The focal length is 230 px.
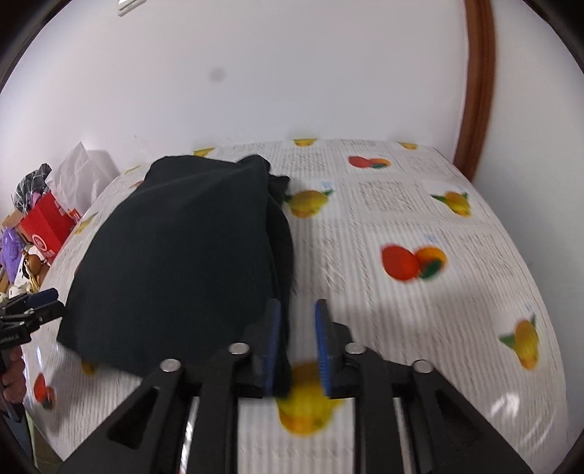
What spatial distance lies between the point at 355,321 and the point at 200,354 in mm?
129

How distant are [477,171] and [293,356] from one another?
593mm

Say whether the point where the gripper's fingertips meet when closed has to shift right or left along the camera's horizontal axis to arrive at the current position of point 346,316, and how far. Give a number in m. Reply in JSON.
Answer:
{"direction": "right", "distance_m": 0.043}

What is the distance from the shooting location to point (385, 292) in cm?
20.1

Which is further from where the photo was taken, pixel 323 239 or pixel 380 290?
pixel 323 239

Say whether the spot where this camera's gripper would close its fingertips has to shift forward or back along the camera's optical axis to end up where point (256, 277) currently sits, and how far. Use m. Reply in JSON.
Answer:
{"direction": "forward", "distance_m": 0.038}

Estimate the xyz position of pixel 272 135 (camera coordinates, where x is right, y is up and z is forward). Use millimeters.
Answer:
(-54, 257, 472)

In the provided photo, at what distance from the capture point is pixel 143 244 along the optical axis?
17.4 centimetres

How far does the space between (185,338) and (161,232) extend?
0.10 m

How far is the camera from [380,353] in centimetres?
16.2

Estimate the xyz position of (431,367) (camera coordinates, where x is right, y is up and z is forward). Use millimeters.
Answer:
(50, -44, 63)

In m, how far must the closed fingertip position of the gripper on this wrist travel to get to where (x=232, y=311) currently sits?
0.05

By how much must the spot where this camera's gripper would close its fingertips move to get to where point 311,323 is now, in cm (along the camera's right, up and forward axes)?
(1.2, -3.0, 5.8)

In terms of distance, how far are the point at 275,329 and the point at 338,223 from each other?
19.9 centimetres

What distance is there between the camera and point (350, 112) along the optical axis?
0.42 meters

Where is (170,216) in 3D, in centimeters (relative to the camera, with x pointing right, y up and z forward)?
(-12.2, 3.0, 19.2)

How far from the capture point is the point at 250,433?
0.12 meters

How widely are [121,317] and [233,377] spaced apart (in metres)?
0.16

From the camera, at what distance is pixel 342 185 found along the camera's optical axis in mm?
325

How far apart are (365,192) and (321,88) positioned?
271 millimetres

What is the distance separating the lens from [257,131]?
46.6cm

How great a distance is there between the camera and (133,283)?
15.5 centimetres

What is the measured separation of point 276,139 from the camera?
478 millimetres

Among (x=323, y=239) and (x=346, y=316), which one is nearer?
(x=346, y=316)

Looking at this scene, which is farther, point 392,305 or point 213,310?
point 392,305

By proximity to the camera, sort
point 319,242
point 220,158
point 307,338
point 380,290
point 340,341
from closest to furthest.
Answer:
point 340,341
point 307,338
point 380,290
point 319,242
point 220,158

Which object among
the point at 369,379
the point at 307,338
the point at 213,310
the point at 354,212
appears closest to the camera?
the point at 369,379
